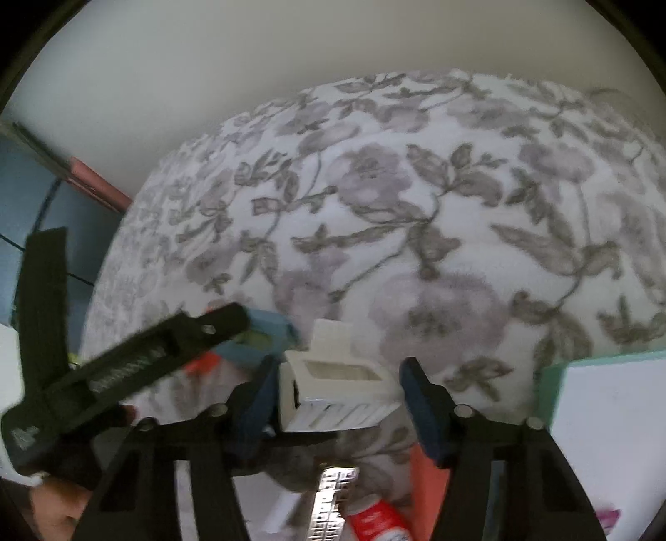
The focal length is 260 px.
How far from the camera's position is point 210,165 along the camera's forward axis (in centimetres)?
32.6

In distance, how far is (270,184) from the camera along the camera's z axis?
0.231 metres

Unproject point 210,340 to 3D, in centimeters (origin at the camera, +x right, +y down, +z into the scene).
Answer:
(-6.5, 2.4, 11.9)

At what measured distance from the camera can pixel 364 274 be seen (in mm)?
156

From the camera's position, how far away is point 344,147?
0.675 feet

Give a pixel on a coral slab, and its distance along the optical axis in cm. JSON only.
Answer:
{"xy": [429, 475], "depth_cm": 8.8}

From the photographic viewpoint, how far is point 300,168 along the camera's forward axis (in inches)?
8.63

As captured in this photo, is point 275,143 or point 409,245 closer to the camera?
point 409,245

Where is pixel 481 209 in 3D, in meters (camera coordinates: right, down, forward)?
(0.090, -0.052, 0.136)

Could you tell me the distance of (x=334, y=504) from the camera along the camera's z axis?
0.103 metres

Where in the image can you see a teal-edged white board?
(604, 416)

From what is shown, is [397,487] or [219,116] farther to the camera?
[219,116]

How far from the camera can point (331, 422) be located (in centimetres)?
10.1

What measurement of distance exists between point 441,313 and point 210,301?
0.617ft

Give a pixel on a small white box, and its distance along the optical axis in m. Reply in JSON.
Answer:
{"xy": [333, 383], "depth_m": 0.099}

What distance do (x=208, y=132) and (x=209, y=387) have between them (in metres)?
0.500

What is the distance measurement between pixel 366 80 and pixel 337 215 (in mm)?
227

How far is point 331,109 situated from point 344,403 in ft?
0.975

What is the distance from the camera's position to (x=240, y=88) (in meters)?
0.328

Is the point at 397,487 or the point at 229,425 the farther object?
the point at 397,487

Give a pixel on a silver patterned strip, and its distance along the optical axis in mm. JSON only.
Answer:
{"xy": [333, 500], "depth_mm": 104}
